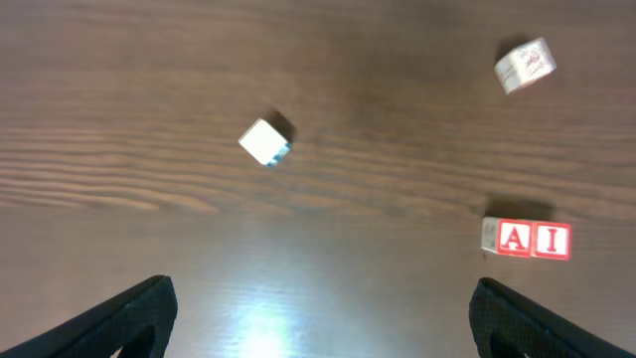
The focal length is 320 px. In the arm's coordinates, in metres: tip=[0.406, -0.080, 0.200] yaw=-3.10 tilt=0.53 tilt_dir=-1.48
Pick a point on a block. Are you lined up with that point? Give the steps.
Block: at (527, 64)
Where the gripper would land: (325, 231)
Gap right in the image ~ 0.175 m
Gap up in the image ~ 0.150 m
Image right, in the arm's axes = (cos(yaw), sin(yaw)) = (cos(-3.10), sin(-3.10)) = (-0.999, -0.042)
Image up, in the arm's axes = (-sin(yaw), cos(yaw)) = (0.042, -0.999)
Move = gap right * image right + gap up * image up = 0.175 * (-0.999, -0.042) + 0.150 * (0.042, -0.999) = (-0.169, -0.157) m
New position = tip + move = (0.406, -0.080) + (-0.169, -0.157) = (0.237, -0.237) m
Length of the move = sqrt((-0.169)**2 + (-0.157)**2) = 0.231 m
Lined up (within 0.02 m)? 0.231 >= 0.02, so no
